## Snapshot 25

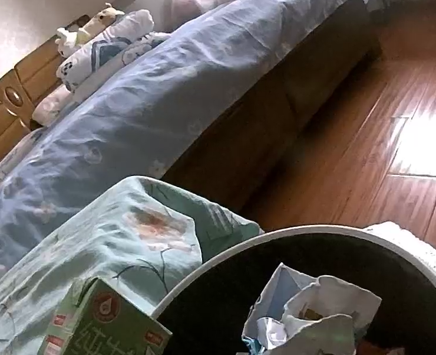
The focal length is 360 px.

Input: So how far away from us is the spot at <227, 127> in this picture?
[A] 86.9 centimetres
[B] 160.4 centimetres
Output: [A]
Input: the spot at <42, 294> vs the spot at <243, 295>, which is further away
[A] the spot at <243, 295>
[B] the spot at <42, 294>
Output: [B]
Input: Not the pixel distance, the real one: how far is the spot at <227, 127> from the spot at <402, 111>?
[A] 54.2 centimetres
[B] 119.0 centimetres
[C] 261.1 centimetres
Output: [A]
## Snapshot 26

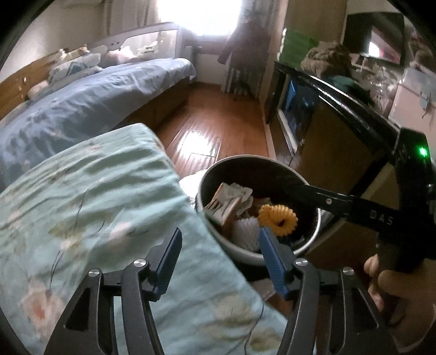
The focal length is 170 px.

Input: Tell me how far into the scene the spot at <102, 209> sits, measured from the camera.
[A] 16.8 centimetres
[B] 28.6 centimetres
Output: [A]
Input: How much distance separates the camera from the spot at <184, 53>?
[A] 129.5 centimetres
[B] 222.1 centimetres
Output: [A]
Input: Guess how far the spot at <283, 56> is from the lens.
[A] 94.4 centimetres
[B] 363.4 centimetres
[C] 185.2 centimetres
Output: [A]
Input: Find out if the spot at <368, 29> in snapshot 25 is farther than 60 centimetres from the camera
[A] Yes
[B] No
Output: [A]
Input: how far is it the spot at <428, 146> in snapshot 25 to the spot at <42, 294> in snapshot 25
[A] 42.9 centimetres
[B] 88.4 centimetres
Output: [B]
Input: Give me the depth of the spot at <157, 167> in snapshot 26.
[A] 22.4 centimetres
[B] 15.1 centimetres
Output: [A]
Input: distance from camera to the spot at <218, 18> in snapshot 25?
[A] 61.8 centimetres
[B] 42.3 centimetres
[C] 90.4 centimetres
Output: [C]
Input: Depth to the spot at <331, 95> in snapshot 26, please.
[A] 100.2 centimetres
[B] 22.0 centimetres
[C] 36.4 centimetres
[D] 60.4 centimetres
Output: [C]
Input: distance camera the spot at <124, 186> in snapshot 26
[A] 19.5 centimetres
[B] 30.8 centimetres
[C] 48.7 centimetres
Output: [A]
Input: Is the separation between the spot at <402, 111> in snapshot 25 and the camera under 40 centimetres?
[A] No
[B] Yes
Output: [A]
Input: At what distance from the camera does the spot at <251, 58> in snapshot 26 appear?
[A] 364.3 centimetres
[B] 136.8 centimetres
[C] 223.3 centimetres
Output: [B]
